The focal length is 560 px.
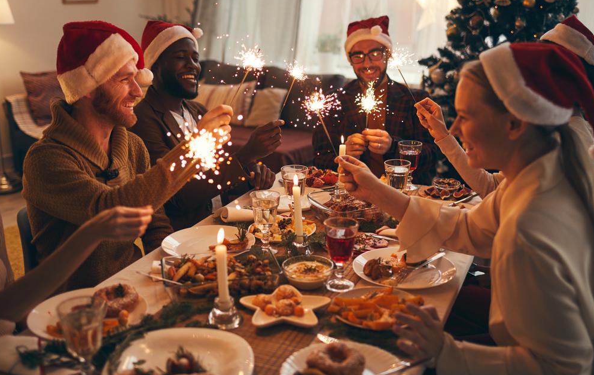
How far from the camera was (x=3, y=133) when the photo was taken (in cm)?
591

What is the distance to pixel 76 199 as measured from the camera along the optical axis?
1948 millimetres

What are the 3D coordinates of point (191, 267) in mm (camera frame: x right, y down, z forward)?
(-318, 239, 1683)

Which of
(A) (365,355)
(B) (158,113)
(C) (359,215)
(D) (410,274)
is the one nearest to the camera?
(A) (365,355)

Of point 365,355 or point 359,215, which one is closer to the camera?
point 365,355

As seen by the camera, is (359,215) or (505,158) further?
(359,215)

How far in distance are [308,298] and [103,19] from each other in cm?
603

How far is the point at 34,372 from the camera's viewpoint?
1.23 m

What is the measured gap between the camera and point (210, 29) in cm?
665

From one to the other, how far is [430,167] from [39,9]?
4.86 metres

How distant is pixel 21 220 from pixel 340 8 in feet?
15.0

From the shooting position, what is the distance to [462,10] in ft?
13.4

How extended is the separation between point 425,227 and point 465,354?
0.54 metres

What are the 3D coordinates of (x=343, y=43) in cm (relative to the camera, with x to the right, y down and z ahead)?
(49, -152, 590)

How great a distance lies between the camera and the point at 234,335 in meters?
1.36

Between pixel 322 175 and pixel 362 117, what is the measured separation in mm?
780

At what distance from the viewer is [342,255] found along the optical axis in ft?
5.53

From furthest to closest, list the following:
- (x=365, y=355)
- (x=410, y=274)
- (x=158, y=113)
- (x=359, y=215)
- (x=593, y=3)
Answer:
(x=593, y=3) > (x=158, y=113) > (x=359, y=215) > (x=410, y=274) > (x=365, y=355)

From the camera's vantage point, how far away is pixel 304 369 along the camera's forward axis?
1252mm

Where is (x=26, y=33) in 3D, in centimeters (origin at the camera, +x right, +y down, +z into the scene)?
(-288, -164, 587)

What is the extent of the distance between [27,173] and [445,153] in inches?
64.2

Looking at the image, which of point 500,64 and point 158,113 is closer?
point 500,64

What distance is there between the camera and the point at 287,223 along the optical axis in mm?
2153
